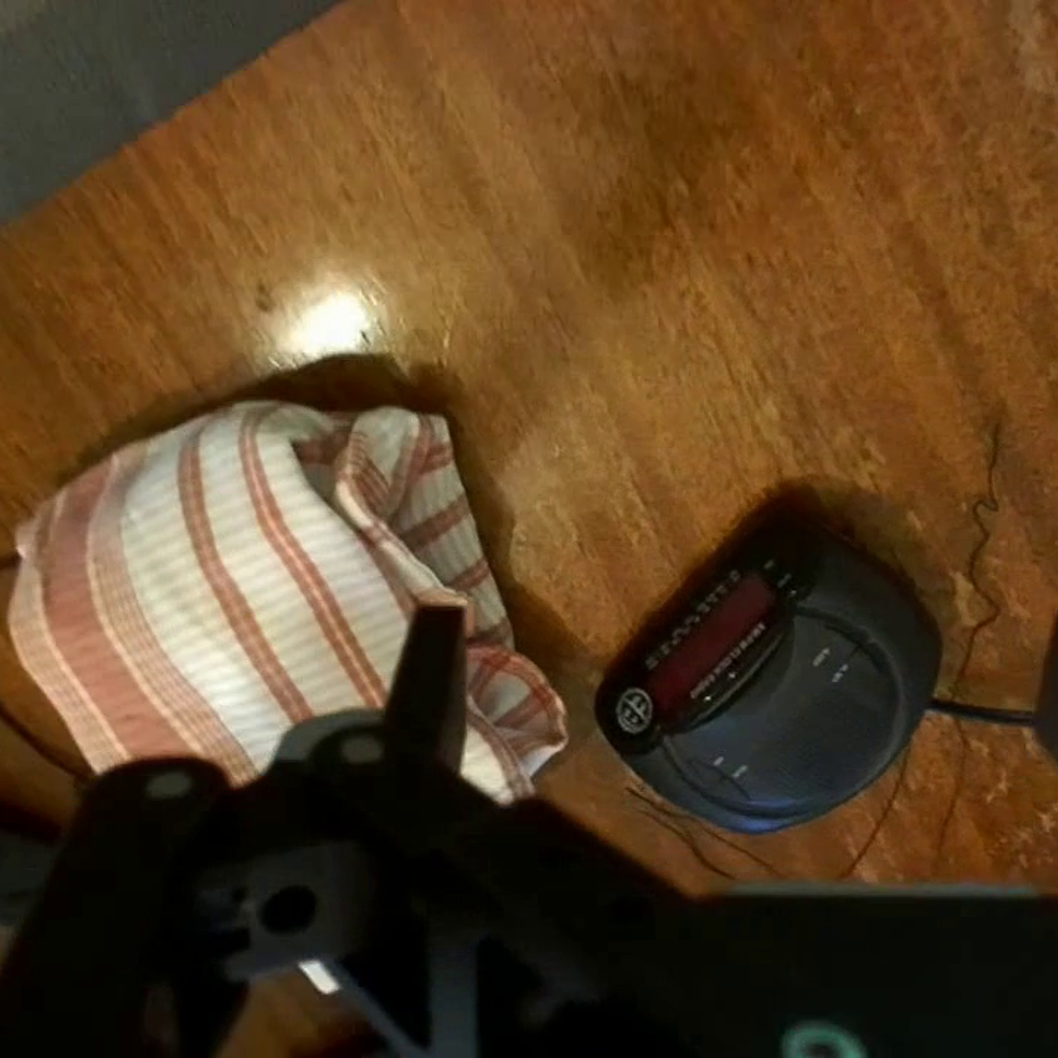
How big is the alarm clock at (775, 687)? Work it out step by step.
Real size ≈ 13.3 cm
Opposite edges: (673, 804), (886, 563)
Apparent size = sqrt((886 - 673)^2 + (804 - 563)^2) = 322 px
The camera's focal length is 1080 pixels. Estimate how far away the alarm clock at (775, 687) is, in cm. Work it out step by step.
Distance = focal length * real size / apparent size = 1080 * 13.3 / 322 = 44.6 cm
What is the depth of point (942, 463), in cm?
44.1
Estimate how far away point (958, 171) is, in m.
0.402
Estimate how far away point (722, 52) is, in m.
0.395
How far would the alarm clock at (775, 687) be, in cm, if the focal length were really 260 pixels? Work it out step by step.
Distance = focal length * real size / apparent size = 260 * 13.3 / 322 = 10.7 cm
